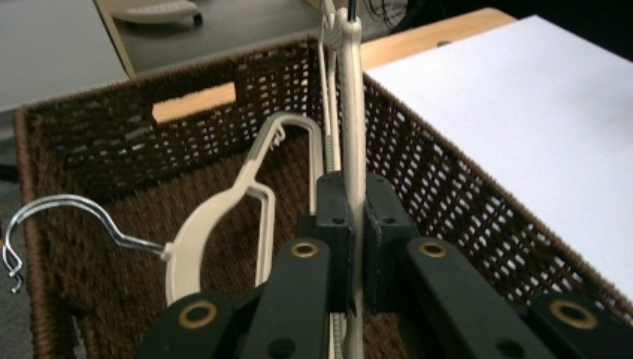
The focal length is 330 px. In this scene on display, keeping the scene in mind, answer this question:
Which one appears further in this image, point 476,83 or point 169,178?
point 476,83

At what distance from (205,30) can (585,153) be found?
1765 mm

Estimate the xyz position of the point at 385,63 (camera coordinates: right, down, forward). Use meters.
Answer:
(0.121, -0.203, 0.565)

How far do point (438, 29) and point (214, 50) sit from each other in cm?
125.6

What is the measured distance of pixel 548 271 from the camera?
0.672 feet

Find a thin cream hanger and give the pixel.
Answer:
[353,112]

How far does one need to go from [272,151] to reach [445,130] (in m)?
0.236

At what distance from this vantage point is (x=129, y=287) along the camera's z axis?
27.4 centimetres

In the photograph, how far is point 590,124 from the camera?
1.540 feet

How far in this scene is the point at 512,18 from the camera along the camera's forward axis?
2.368 feet

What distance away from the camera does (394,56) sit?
583 mm

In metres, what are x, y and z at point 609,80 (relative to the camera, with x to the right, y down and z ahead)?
(0.503, -0.171, 0.552)

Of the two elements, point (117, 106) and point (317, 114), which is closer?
point (117, 106)

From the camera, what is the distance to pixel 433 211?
0.282 m

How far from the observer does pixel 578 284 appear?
0.629 ft

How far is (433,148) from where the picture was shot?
0.252 metres

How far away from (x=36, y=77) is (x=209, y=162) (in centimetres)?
114.9

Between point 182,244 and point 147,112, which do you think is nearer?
point 182,244
